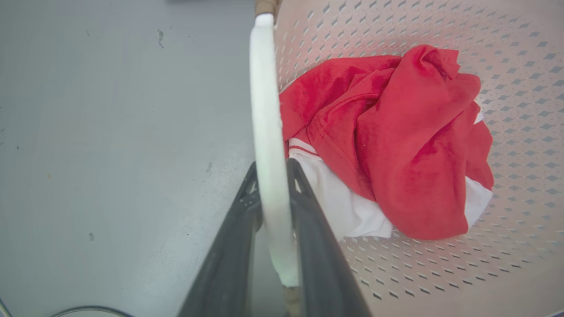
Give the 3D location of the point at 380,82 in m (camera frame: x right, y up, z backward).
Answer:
(0.102, 0.070, -0.218)

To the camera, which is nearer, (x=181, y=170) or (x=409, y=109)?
(x=409, y=109)

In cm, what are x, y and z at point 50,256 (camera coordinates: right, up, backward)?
(-45.1, -20.6, -39.2)

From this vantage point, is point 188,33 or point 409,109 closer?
point 409,109

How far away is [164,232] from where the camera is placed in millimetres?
407

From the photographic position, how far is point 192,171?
0.425 m

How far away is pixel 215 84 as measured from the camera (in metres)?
0.455

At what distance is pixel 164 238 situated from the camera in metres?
0.405

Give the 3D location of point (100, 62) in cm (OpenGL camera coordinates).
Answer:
(-38.3, 18.9, -44.4)

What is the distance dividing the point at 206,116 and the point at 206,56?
0.133m

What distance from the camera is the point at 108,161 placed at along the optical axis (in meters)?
0.425

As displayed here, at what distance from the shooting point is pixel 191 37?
1.515 ft

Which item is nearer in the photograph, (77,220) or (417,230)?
(417,230)

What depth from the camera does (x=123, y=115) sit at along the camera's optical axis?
1.432 ft

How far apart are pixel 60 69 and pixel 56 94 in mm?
55

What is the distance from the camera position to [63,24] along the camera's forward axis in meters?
0.447

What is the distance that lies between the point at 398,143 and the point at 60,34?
69.0cm

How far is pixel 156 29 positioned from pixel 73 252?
0.484 metres

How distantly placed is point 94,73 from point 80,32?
105 millimetres

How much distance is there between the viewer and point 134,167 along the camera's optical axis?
42.5cm

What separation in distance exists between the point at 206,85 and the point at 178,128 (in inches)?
4.23
